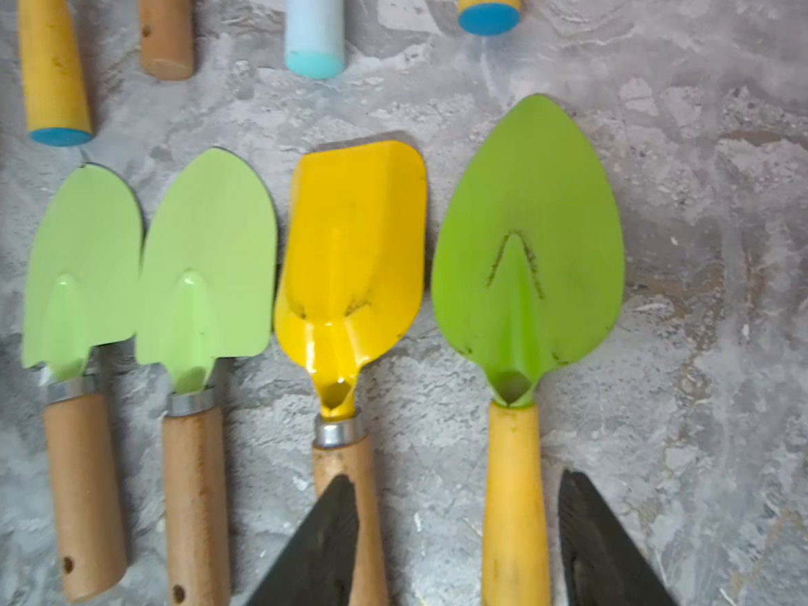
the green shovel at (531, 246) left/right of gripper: right
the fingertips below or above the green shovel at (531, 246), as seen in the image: below
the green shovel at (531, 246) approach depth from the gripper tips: 3.3 inches
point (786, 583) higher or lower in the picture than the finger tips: lower
